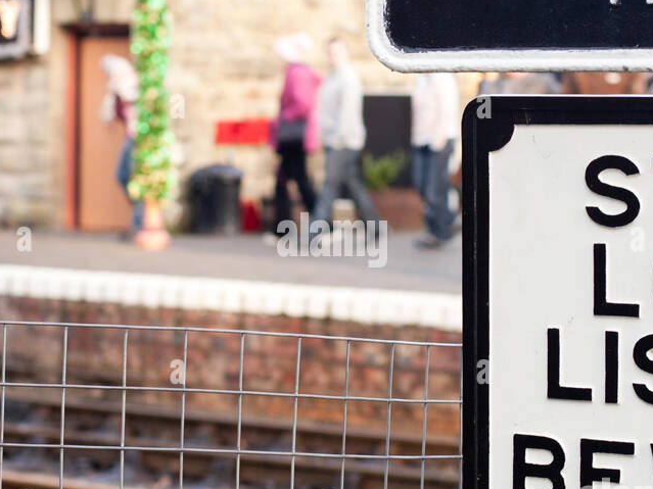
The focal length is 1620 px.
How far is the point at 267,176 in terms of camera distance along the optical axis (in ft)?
62.1

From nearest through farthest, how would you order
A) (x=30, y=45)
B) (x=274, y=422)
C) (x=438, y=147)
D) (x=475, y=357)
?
(x=475, y=357), (x=274, y=422), (x=438, y=147), (x=30, y=45)

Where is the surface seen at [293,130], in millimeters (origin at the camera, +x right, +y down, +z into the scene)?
(-330, -1156, 16444)

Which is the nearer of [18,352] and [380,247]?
[18,352]

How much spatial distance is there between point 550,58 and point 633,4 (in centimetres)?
10

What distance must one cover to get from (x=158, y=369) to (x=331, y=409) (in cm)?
152

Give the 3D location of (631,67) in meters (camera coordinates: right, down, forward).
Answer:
(0.32, -0.19, 1.73)

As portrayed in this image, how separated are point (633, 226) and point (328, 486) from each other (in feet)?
25.2

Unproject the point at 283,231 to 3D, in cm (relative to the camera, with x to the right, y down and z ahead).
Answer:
(-45, -14, 1706)

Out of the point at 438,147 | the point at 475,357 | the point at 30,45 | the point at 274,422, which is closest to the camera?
the point at 475,357

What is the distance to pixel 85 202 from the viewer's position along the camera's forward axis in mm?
19452

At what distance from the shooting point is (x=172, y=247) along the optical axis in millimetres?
16417

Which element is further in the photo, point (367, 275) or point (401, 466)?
point (367, 275)

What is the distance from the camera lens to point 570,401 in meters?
1.76

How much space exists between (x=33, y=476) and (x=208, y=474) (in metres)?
1.11

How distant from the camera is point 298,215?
699 inches

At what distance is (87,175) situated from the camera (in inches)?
766

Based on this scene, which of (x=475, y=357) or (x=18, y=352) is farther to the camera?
(x=18, y=352)

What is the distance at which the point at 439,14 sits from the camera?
182 cm

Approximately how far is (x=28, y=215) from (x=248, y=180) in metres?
2.73

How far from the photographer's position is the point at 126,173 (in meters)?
17.6

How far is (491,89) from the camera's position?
16214 millimetres

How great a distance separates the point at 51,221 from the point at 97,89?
1670 mm
